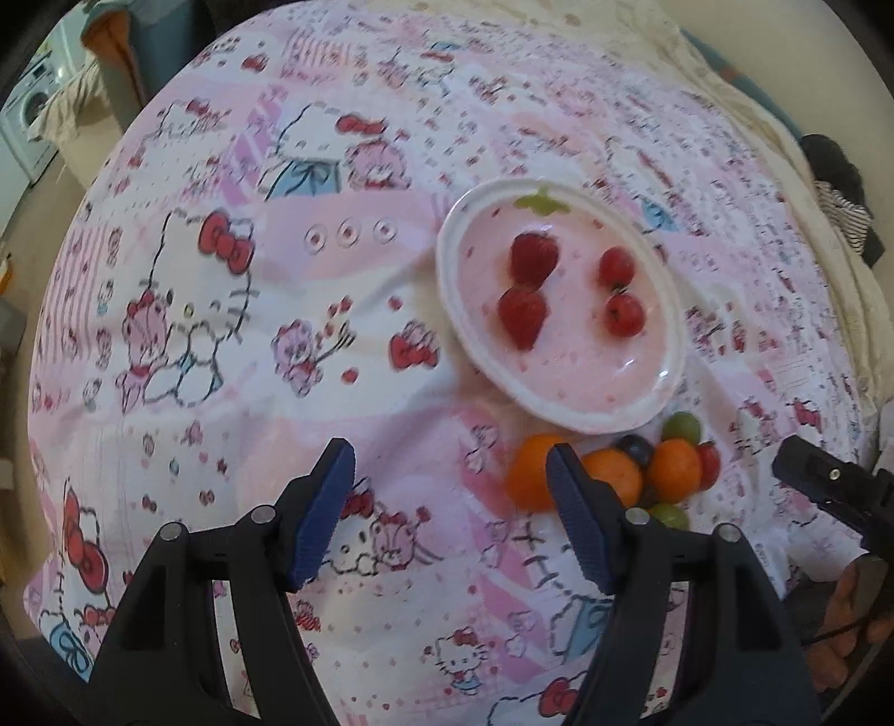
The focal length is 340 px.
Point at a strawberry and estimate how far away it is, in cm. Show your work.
Location: (523, 311)
Opposite edges: (510, 337), (531, 289)
Size in the image = √((531 - 510)² + (337 - 289)²) = 52 px
Actual size ≈ 3.2 cm
Depth = focal length × actual size / size in the image = 340 × 3.2 / 52 = 20.9 cm
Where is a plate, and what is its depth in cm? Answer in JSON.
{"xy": [581, 379], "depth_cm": 21.6}
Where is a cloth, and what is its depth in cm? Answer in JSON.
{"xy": [228, 316], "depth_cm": 17.2}
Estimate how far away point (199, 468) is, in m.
0.129
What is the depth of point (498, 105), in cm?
30.1
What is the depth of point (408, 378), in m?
0.178
